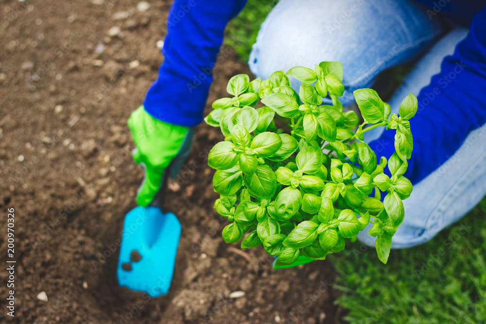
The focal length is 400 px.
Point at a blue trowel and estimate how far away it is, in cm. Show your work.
Position in the image: (148, 249)
Edges: (143, 290), (164, 177)
Apparent size = sqrt((164 - 143)^2 + (290 - 177)^2) = 115 px
Physical size ≈ 21.1 cm
Distance = focal length * physical size / apparent size = 400 * 21.1 / 115 = 73.4 cm
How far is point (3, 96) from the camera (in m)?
0.82
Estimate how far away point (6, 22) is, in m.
0.90
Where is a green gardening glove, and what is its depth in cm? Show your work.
Position in the image: (157, 152)
Edges: (156, 203), (158, 119)
Apparent size = sqrt((158 - 156)^2 + (203 - 119)^2) = 84 px
Physical size ≈ 13.4 cm
Distance = focal length * physical size / apparent size = 400 * 13.4 / 84 = 63.8 cm
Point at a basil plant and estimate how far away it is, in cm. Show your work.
Position in the image: (306, 165)
Edges: (206, 121), (403, 205)
Apparent size = sqrt((403 - 206)^2 + (205 - 121)^2) = 214 px
Physical size ≈ 22.2 cm
Distance = focal length * physical size / apparent size = 400 * 22.2 / 214 = 41.5 cm
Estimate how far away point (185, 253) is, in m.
0.74
